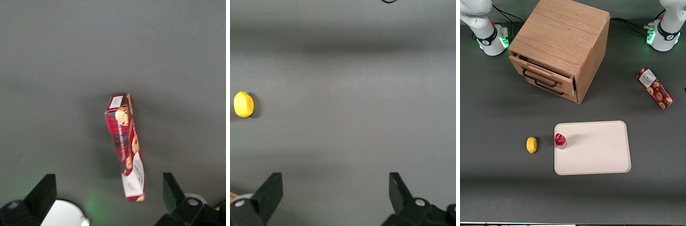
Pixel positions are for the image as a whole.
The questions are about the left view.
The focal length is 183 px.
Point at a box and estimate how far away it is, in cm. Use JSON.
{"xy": [127, 148], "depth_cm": 35.1}
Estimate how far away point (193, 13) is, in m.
0.331
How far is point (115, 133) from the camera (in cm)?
33.1
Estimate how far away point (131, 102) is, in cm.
39.7
